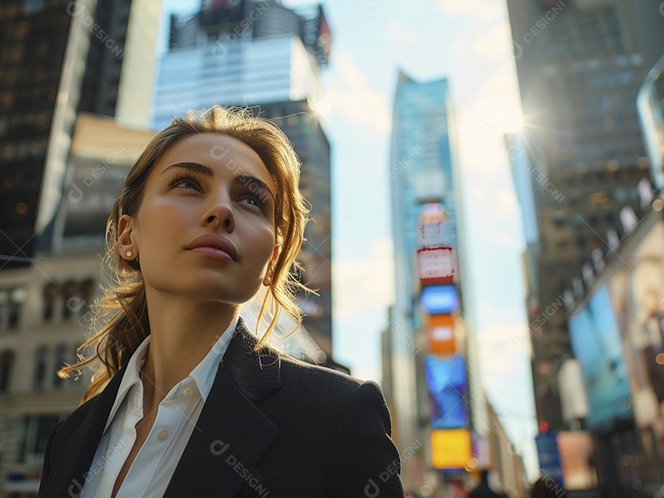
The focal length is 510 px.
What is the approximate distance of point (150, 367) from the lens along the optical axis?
1.55 m

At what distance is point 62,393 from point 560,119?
4399cm

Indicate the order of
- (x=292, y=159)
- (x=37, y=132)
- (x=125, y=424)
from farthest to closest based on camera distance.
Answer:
(x=37, y=132) → (x=292, y=159) → (x=125, y=424)

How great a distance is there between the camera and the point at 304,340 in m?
6.59

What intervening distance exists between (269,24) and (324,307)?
25505mm

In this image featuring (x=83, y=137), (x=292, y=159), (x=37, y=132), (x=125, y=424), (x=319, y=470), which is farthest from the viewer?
(x=37, y=132)

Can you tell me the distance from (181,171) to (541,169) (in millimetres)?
40009

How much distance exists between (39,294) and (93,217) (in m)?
4.89

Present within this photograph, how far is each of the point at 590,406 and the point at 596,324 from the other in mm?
5996

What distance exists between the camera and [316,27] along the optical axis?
5226cm

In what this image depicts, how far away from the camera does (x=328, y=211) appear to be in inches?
1733

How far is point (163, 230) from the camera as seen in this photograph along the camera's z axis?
1.32m

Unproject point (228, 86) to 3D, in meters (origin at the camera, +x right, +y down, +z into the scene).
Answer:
(-8.13, -12.66, 39.70)

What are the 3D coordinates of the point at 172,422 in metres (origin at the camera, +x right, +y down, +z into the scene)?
(-0.41, 0.45, 1.31)

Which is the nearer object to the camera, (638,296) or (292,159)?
(292,159)

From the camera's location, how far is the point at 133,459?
1.33 m

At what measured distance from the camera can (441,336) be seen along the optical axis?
86.7 feet

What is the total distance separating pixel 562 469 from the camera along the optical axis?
32243mm

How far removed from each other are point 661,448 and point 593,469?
11.9m

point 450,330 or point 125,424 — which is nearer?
point 125,424

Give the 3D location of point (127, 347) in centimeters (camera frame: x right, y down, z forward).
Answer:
(-72, 34, 176)

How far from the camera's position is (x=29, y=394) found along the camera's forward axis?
2312 cm

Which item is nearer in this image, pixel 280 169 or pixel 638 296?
pixel 280 169
